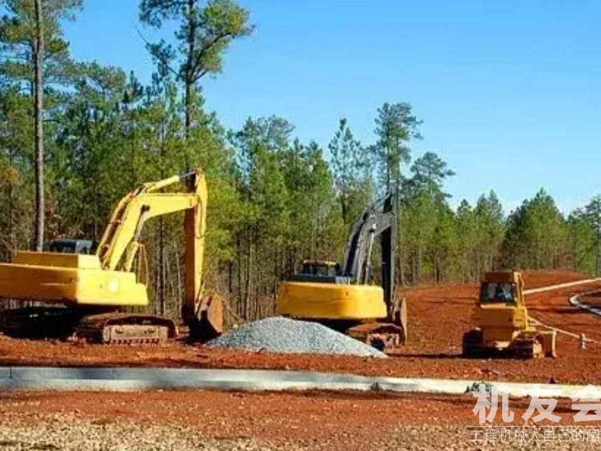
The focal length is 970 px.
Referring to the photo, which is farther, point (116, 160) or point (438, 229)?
point (438, 229)

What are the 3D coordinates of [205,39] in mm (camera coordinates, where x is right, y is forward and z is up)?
(-3660, 37575, 7197)

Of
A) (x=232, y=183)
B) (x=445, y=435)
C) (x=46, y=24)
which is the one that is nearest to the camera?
(x=445, y=435)

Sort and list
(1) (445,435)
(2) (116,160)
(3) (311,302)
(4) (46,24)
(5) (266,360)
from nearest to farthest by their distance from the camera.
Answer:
(1) (445,435) → (5) (266,360) → (3) (311,302) → (4) (46,24) → (2) (116,160)

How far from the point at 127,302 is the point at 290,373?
713 centimetres

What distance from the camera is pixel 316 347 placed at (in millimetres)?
23030

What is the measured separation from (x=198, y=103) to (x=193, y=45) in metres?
2.22

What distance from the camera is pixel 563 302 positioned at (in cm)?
5508

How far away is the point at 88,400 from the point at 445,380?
705cm

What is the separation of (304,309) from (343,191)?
34900mm

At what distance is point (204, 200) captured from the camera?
86.8ft

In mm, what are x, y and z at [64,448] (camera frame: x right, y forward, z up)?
(-2505, 10329, -2361)

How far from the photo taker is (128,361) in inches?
758

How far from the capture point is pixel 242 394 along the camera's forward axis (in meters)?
15.9

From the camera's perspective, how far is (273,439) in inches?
441

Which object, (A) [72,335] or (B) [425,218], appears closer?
(A) [72,335]

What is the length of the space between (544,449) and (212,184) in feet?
96.8

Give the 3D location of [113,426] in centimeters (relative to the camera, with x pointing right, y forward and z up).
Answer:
(-228, 1188, -245)

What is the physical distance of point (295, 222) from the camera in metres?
54.0

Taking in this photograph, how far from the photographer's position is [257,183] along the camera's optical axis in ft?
168

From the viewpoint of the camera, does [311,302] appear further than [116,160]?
No

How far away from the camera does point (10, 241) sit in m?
40.4

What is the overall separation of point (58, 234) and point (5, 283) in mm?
20098
